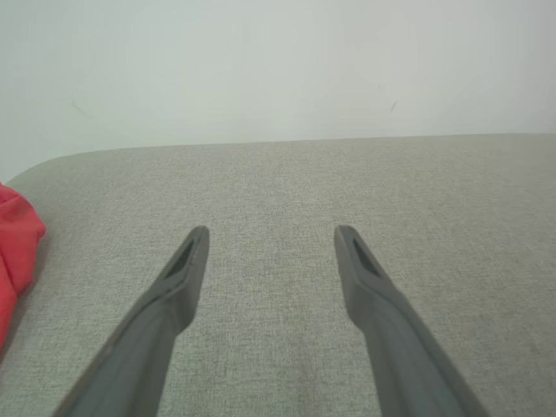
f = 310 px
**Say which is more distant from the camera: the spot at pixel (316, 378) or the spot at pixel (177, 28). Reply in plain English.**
Looks like the spot at pixel (177, 28).

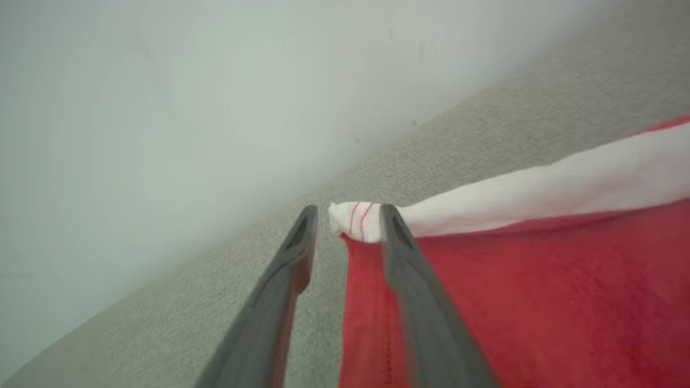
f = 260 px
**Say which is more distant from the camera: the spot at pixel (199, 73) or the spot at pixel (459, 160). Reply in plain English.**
Looks like the spot at pixel (199, 73).

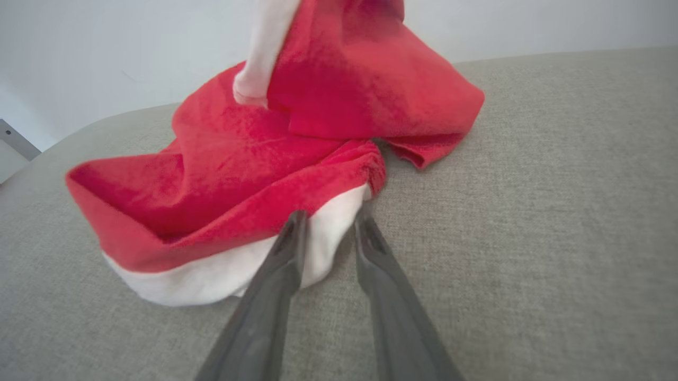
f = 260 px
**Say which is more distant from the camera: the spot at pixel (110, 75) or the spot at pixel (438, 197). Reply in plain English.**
Looks like the spot at pixel (110, 75).

